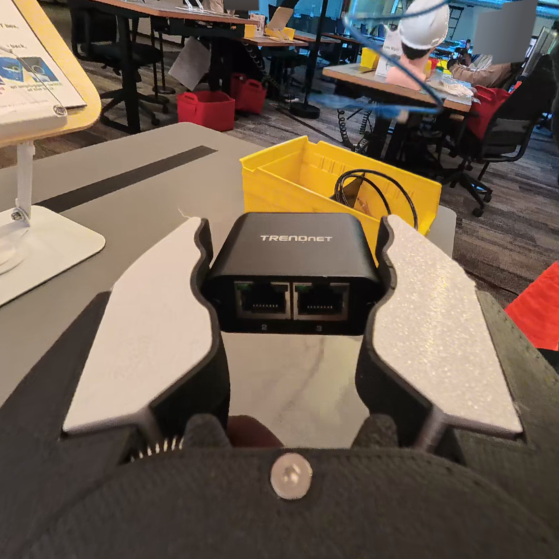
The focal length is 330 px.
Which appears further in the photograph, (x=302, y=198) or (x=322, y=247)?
(x=302, y=198)

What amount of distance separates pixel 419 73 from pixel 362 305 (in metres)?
1.885

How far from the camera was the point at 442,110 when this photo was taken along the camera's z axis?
156.8 cm

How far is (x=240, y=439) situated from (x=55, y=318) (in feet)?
0.775

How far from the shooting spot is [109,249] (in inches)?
18.40

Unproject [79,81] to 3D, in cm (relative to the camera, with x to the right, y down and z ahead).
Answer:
(-24.7, -24.9, 40.0)

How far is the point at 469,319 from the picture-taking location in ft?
0.260

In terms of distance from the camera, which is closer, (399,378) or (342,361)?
(399,378)

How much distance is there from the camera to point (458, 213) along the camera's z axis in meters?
2.358

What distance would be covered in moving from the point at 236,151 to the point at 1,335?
1.997 ft

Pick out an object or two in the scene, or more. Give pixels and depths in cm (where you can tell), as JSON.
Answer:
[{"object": "yellow bin", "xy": [283, 187], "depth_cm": 48.6}, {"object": "orange cone", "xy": [550, 303], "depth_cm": 122.1}, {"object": "small black switch", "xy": [294, 264], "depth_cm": 9.7}, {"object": "black cable", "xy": [373, 191]}]

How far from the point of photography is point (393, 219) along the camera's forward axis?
0.378ft

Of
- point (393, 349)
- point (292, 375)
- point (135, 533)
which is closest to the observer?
point (135, 533)

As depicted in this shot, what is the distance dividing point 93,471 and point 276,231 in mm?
78

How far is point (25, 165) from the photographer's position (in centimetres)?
40.1

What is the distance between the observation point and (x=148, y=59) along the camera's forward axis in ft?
8.108

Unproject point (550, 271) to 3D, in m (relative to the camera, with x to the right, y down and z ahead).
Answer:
(1.017, -0.039, 1.204)

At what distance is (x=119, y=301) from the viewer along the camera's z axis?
8.8 cm
